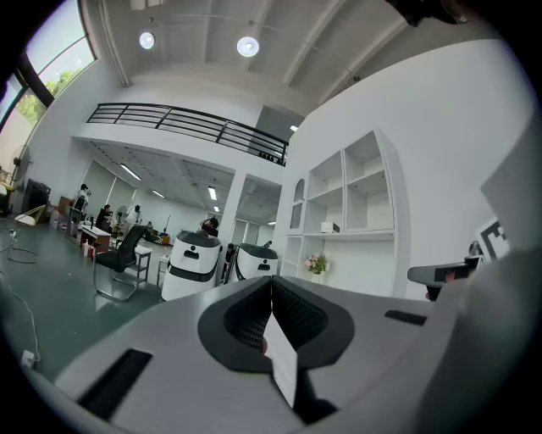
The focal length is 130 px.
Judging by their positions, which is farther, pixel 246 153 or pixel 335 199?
pixel 246 153

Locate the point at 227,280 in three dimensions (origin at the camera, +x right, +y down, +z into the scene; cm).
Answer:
(-59.8, 90.7, 163.4)

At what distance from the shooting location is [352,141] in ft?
2.371

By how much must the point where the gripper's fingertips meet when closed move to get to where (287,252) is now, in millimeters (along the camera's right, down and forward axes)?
(169, 317, 1150)

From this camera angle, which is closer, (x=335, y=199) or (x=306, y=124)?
(x=335, y=199)

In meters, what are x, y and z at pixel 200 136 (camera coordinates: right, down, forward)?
(-1.521, -1.741, 2.321)

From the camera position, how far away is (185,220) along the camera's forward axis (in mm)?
5808

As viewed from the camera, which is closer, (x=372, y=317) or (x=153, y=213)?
(x=372, y=317)

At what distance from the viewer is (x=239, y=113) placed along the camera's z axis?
2.867 meters

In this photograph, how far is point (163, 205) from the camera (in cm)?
548.0

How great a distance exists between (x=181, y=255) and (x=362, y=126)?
2.212m

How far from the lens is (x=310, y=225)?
1.083 m

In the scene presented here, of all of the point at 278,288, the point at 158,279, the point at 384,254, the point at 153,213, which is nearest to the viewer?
the point at 278,288

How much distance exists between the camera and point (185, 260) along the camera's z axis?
117.7 cm

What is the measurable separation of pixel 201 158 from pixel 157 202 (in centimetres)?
562.6

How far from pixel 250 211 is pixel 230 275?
13.371ft

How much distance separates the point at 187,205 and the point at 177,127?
4621 mm

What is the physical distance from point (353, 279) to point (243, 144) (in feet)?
9.926

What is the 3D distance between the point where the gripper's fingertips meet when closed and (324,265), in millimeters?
932

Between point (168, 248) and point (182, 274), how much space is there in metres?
5.644

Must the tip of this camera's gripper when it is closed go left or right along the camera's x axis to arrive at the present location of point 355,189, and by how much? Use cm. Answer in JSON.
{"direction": "right", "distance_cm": 55.6}

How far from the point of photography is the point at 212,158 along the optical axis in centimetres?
217.3

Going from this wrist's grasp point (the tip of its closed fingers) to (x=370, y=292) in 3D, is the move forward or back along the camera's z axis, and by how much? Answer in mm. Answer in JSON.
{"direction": "forward", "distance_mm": 485}

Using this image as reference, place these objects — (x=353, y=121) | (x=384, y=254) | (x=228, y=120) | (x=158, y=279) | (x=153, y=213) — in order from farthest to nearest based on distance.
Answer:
(x=153, y=213), (x=228, y=120), (x=158, y=279), (x=353, y=121), (x=384, y=254)

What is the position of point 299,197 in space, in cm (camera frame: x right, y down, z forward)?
(29.2, -18.6, 124.4)

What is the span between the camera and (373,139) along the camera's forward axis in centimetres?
62.1

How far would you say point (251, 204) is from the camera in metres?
4.743
